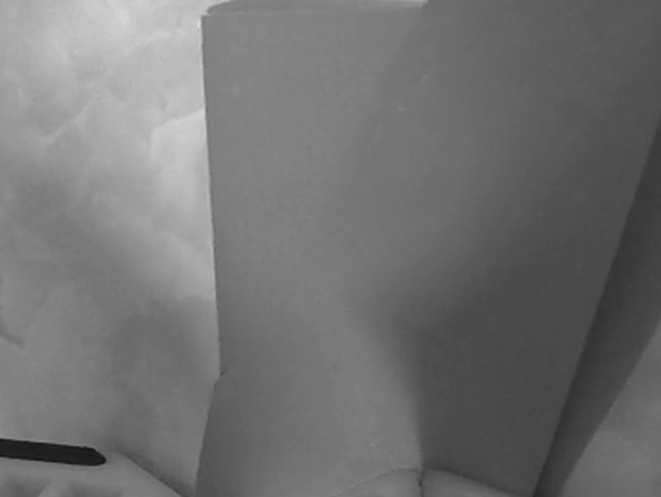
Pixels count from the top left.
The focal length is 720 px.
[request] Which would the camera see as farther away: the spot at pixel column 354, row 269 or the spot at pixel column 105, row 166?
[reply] spot at pixel column 105, row 166
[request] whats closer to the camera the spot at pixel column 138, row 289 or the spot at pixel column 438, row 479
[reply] spot at pixel column 438, row 479
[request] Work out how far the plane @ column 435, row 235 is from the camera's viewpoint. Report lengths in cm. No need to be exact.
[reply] 8
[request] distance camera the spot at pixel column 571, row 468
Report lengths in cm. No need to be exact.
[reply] 8
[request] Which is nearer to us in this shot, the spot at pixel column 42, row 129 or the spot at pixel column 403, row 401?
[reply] spot at pixel column 403, row 401
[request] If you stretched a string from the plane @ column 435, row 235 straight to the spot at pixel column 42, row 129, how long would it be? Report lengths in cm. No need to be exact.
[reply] 10
